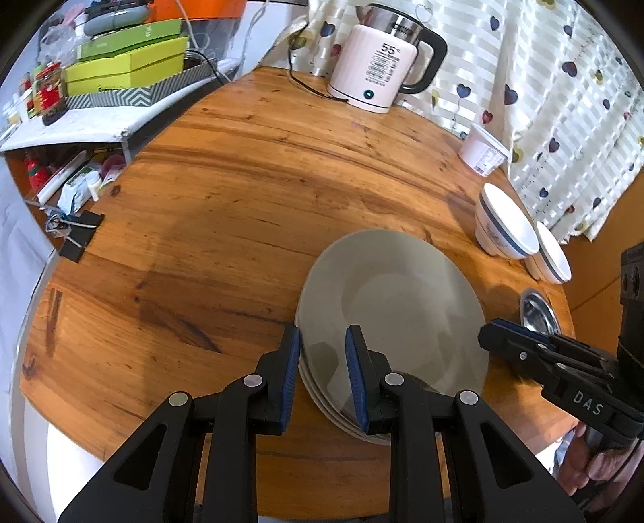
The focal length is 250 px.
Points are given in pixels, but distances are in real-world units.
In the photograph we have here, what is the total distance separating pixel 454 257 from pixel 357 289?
0.16 meters

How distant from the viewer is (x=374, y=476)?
11.9 centimetres

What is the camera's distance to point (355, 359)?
93mm

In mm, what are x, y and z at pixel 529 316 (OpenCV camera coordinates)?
(262, 58, 224)

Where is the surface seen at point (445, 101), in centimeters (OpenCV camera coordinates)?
(36.6, -49.4, 53.0)

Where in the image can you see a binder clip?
[79,237]

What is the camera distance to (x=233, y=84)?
34.7cm

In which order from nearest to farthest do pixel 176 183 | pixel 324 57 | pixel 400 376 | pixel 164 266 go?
pixel 400 376
pixel 164 266
pixel 176 183
pixel 324 57

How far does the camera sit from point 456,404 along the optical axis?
0.206 ft

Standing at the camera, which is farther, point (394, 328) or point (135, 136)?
point (135, 136)

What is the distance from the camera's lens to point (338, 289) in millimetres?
149

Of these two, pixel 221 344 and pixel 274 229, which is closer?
pixel 221 344

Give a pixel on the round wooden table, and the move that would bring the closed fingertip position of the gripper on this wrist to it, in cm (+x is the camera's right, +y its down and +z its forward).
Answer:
(242,181), offset (-7.4, -11.8, 8.5)

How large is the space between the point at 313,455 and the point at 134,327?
14.0cm

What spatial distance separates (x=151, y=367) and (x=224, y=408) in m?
0.10

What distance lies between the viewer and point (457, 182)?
36.6 centimetres

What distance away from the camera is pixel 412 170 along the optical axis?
0.33 m

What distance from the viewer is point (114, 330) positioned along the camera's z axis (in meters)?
0.12

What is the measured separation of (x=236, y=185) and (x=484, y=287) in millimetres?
290
